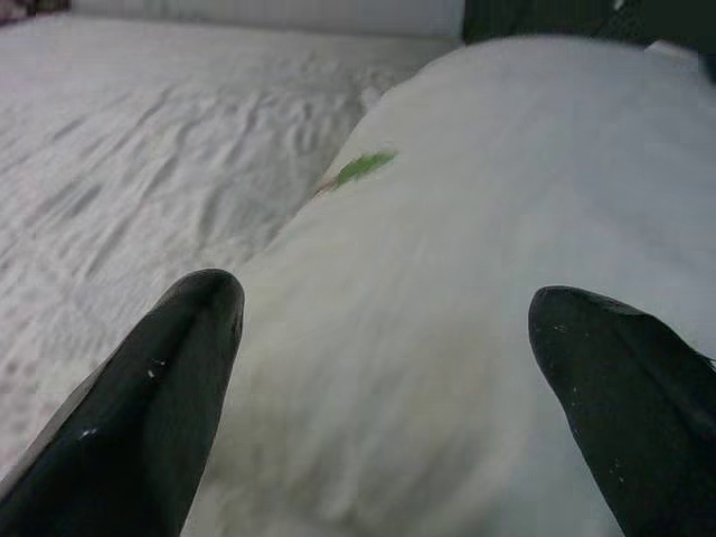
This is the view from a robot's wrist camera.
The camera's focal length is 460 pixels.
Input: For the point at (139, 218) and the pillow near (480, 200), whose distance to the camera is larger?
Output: point at (139, 218)
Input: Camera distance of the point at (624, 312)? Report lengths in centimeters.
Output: 8.0
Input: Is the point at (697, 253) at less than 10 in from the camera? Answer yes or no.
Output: yes
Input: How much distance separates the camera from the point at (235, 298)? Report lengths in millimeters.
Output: 98
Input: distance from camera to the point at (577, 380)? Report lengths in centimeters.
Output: 8.5
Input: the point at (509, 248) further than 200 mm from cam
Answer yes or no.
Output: no
